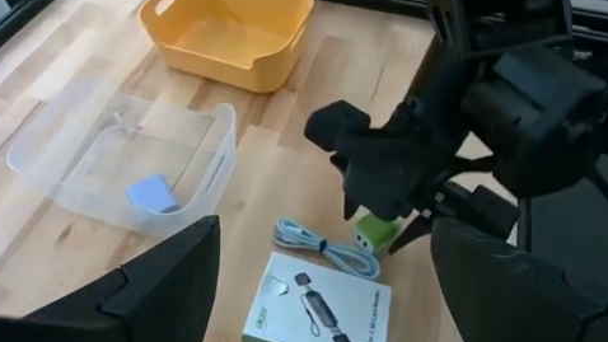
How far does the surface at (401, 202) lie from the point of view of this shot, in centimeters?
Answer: 29.3
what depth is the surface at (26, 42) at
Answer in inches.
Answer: 23.0
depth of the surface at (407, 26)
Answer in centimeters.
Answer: 62.6
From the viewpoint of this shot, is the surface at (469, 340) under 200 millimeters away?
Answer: Yep
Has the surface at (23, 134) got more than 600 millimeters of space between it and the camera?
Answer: Nope
